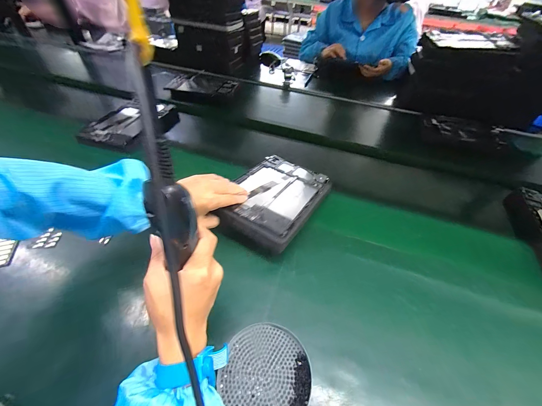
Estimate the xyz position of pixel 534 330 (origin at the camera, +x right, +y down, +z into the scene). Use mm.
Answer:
(367, 179, 322)

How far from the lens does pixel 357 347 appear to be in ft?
1.050

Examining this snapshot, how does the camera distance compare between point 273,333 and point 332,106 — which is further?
point 332,106

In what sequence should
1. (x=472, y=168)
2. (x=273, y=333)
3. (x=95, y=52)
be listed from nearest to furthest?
(x=273, y=333) → (x=472, y=168) → (x=95, y=52)

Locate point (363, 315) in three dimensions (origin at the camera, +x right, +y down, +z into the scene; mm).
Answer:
(139, 169, 345)

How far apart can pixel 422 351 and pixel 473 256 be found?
0.689ft

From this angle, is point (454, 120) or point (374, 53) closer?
point (454, 120)

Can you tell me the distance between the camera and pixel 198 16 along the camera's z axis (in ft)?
2.775

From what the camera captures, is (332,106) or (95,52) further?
(95,52)

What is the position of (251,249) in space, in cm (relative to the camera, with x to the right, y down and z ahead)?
(-3.5, 8.1, 40.0)

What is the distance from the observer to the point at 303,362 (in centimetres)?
29.7

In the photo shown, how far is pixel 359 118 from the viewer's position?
878mm

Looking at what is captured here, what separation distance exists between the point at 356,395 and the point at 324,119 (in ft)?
2.613

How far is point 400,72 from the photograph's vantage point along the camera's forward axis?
3.218ft

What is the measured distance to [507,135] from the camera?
2.274ft

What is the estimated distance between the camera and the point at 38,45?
1.214 meters

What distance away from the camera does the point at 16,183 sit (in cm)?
26.3

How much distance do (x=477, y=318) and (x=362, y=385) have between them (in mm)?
206

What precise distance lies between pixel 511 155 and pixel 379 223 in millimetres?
478

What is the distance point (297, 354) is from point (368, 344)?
102 millimetres

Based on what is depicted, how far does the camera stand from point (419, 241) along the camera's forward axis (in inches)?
17.46

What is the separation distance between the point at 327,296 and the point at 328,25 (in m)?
1.290

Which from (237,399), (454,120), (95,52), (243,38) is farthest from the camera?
(95,52)
